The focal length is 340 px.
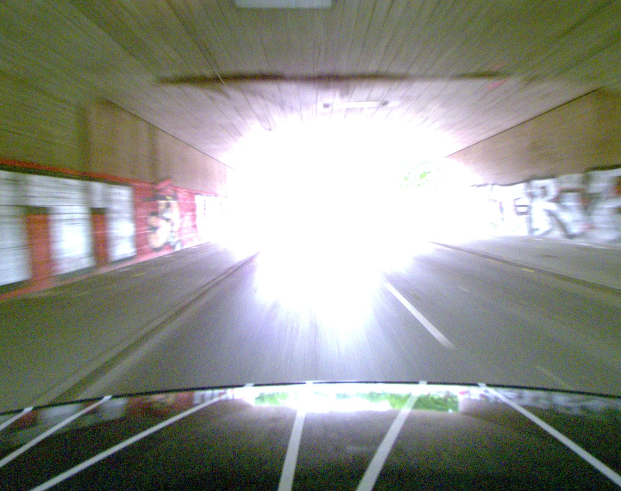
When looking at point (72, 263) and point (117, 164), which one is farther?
point (117, 164)

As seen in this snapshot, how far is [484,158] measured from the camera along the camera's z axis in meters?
16.2

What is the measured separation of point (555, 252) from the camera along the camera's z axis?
10.2 m

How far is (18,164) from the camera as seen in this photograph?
625cm

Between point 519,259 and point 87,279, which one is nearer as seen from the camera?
point 87,279

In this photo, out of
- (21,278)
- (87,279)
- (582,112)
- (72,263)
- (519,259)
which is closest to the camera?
(21,278)

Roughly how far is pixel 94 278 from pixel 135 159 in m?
3.98

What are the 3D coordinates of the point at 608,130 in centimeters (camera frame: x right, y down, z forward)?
(846, -328, 929)

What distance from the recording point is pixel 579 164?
10.5 metres

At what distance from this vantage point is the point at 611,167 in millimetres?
9311

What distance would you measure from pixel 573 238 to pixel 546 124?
413cm

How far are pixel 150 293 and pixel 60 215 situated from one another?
2.76 m

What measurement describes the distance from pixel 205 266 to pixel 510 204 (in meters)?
12.7

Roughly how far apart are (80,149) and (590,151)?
14173mm

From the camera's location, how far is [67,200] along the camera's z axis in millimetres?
7518

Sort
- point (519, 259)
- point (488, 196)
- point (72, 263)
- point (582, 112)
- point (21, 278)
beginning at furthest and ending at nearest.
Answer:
point (488, 196), point (582, 112), point (519, 259), point (72, 263), point (21, 278)

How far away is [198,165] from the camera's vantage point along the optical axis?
53.0 feet

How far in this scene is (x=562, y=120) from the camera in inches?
430

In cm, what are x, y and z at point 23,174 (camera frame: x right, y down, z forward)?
(-554, -138, 635)

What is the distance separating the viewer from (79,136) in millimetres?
7924

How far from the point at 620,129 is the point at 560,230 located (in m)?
3.80

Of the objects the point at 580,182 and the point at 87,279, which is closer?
the point at 87,279

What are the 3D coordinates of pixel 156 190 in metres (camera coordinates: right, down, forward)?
(-5.45, -1.98, 11.75)
